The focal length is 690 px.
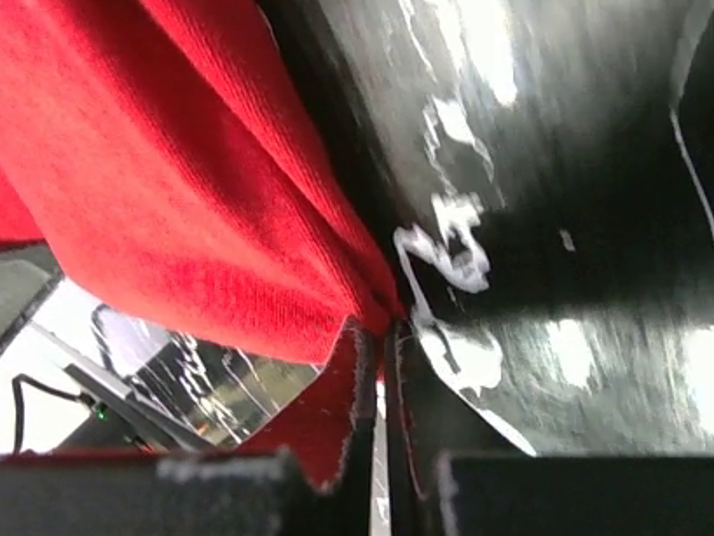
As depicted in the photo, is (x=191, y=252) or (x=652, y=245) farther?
(x=191, y=252)

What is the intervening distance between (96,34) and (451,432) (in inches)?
3.38

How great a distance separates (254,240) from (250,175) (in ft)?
0.044

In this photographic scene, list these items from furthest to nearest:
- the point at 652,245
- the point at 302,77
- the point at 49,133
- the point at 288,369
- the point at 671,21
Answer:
the point at 288,369 > the point at 49,133 > the point at 302,77 > the point at 652,245 > the point at 671,21

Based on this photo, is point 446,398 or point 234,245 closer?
point 446,398

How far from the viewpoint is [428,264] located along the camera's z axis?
12.8cm

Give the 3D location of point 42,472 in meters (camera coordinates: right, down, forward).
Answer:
(-0.016, 0.010, 0.035)

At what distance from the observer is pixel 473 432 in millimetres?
84

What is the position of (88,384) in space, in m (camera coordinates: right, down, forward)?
(-0.241, 0.105, 0.628)

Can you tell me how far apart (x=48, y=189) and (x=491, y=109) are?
140 millimetres

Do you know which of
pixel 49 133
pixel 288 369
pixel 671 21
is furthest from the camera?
pixel 288 369

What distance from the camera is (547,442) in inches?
5.70

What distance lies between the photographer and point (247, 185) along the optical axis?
0.128 metres

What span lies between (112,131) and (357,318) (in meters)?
0.063

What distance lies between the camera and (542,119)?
0.087 meters

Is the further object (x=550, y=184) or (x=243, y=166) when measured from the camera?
(x=243, y=166)

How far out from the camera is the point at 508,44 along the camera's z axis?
3.24 inches

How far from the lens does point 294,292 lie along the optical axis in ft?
0.485

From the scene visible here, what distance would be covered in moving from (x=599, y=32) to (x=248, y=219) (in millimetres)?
77

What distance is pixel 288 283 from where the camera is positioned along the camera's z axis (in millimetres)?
145

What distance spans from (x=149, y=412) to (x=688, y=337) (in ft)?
1.645

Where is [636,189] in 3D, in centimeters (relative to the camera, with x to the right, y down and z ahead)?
(3.5, -1.0, 8.4)

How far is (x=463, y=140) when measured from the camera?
99 mm
